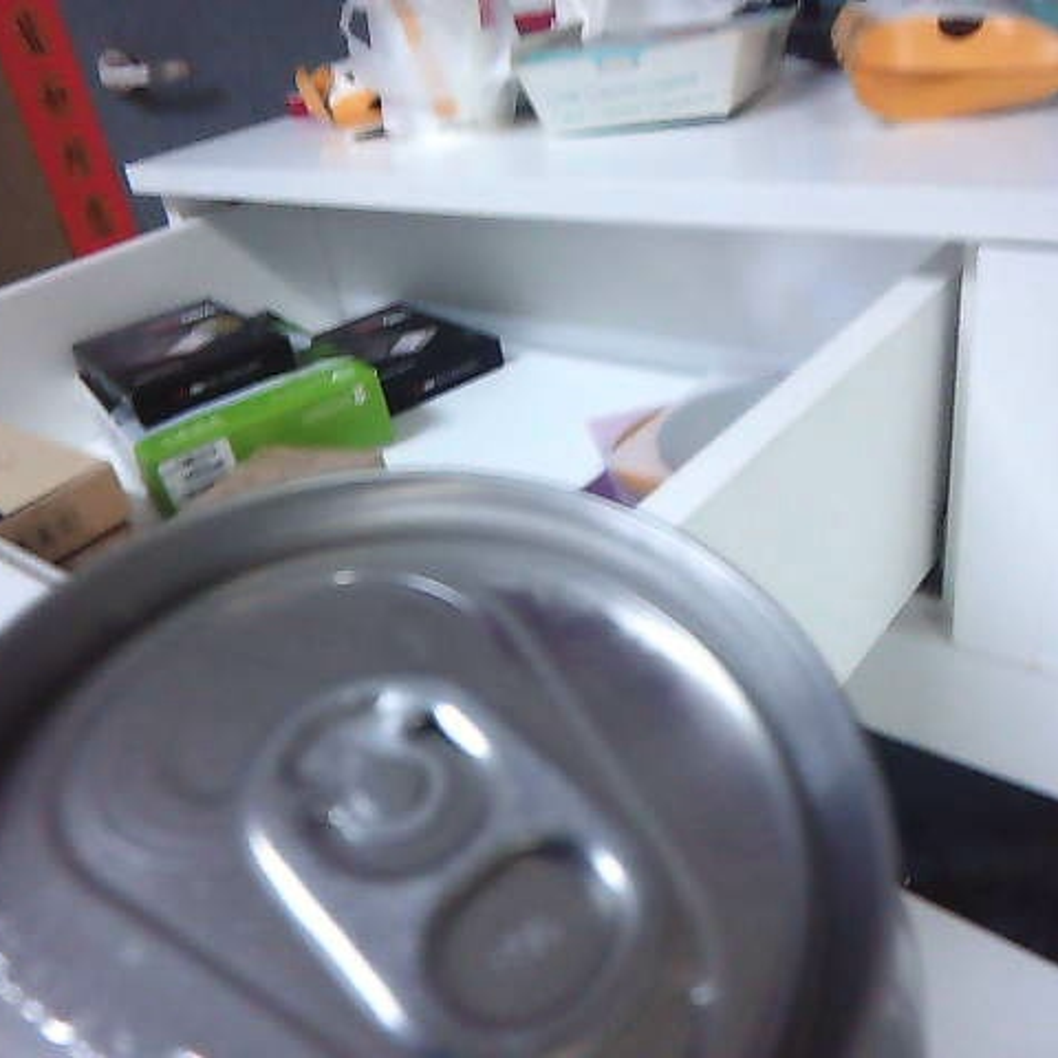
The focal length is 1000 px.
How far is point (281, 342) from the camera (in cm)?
60.2
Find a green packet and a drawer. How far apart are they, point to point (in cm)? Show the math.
Green packet: at (322, 406), depth ≈ 58.0 cm
Drawer: at (818, 494), depth ≈ 36.2 cm
Difference in the image plane ≈ 23.4 cm
Depth difference = 58.0 - 36.2 = 21.8 cm
Total distance = sqrt(difference in the image plane^2 + depth difference^2) = sqrt(23.4^2 + 21.8^2) = 32.0 cm
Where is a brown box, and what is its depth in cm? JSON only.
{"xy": [34, 490], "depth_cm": 47.7}
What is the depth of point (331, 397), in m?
0.58
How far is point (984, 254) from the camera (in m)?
0.37
